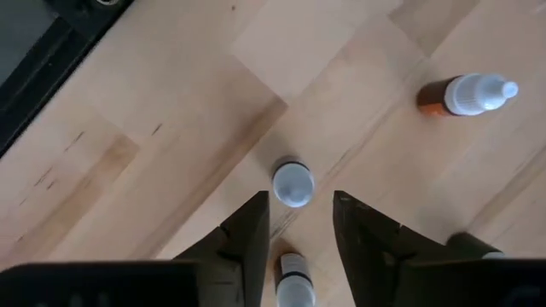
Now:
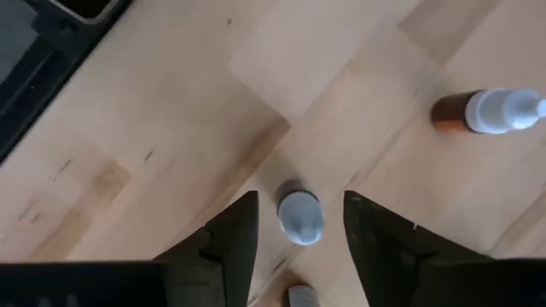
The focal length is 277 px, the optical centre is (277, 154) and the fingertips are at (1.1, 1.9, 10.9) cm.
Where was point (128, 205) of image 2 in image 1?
[135, 176]
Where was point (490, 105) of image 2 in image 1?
[464, 89]
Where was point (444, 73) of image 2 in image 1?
[430, 61]
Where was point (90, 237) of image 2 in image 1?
[99, 205]
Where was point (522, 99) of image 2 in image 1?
[491, 82]
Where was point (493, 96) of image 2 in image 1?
[468, 81]
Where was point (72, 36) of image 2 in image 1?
[88, 17]
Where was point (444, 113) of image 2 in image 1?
[427, 98]
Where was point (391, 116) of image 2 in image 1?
[380, 100]
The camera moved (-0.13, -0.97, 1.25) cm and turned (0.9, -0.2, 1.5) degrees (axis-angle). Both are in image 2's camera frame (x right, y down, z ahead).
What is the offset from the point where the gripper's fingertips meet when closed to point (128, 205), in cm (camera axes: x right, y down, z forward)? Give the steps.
Match in image 1: (135, 176)
Lens distortion: small
With the camera's turn undone = (135, 176) rotated by (-0.9, 0.2, -1.5) degrees = (137, 184)
Parallax in y = 184 - 205 = -21 px
Pixels from centre = 184 - 154 = 30 px
Depth = (focal length * move down - pixels from centre * move ahead) / parallax = (277 * (-0.97) - 30 * 1.25) / (-21) = (-268.69 - 37.5) / (-21) = -306.19 / (-21) = 14.6 cm
Right of the camera = (x - centre x) * depth / focal length = (128 - 277) * 14.6 / 277 = -7.9 cm
Down from the camera = (y - centre y) * depth / focal length = (205 - 154) * 14.6 / 277 = 2.7 cm
Offset = (right, down, depth) - fingertips = (-7.9, 2.7, 14.6) - (1.1, 1.9, 10.9) = (-9.0, 0.8, 3.7) cm
Would the fingertips close on that exact spot? no
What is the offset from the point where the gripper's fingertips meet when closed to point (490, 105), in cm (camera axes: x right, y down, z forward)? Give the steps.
Match in image 1: (464, 89)
Lens distortion: small
With the camera's turn undone = (464, 89) rotated by (-0.9, 0.2, -1.5) degrees = (463, 89)
Parallax in x = 463 - 490 = -27 px
Pixels from centre = 463 - 277 = 186 px
Depth = (focal length * move right - pixels from centre * move ahead) / parallax = (277 * (-0.13) - 186 * 1.25) / (-27) = (-36.01 - 232.5) / (-27) = -268.51 / (-27) = 9.9 cm
Right of the camera = (x - centre x) * depth / focal length = (490 - 277) * 9.9 / 277 = 7.6 cm
Down from the camera = (y - centre y) * depth / focal length = (105 - 154) * 9.9 / 277 = -1.8 cm
Offset = (right, down, depth) - fingertips = (7.6, -1.8, 9.9) - (1.1, 1.9, 10.9) = (6.5, -3.7, -1.0) cm
Would the fingertips close on that exact spot? no
